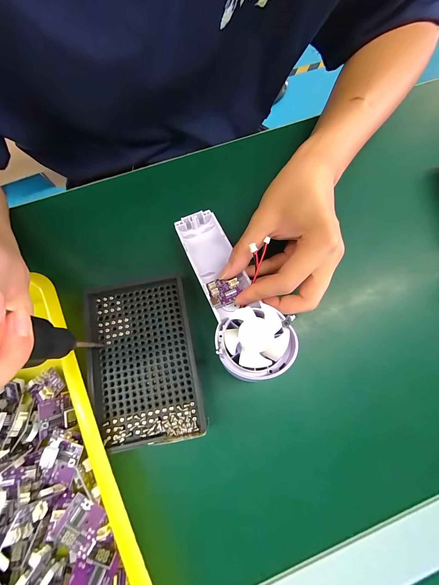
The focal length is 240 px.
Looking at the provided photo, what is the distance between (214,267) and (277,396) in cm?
34.2

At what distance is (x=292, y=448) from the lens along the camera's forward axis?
1.300ft

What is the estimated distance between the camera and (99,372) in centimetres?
21.4

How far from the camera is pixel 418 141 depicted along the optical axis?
2.296ft

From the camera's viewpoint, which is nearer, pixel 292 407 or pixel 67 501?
pixel 67 501

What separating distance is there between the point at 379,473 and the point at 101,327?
0.353 m

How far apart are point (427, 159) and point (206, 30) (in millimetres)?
716

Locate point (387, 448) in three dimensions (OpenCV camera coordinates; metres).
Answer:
(0.201, 0.186, 0.288)

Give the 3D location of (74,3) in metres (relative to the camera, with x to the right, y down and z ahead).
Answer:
(-0.098, -0.196, 0.164)

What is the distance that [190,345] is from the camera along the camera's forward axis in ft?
0.693

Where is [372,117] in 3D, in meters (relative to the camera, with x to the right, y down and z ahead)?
(0.150, -0.172, 0.235)

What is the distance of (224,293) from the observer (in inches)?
8.63

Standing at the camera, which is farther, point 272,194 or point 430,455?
point 430,455

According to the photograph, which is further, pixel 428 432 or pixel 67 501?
pixel 428 432

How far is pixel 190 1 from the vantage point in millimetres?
185

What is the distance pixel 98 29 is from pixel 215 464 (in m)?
0.590

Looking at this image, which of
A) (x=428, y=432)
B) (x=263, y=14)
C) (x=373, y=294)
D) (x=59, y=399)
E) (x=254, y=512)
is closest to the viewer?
(x=59, y=399)

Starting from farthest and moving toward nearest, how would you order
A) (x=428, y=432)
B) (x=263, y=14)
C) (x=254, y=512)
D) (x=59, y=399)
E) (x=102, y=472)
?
1. (x=254, y=512)
2. (x=428, y=432)
3. (x=263, y=14)
4. (x=59, y=399)
5. (x=102, y=472)

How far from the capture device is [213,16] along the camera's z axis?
0.205 metres

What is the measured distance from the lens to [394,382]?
0.320 m

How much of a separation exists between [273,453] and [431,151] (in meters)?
0.860

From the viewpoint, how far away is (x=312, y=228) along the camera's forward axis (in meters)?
0.182

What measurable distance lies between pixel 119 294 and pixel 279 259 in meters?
0.158
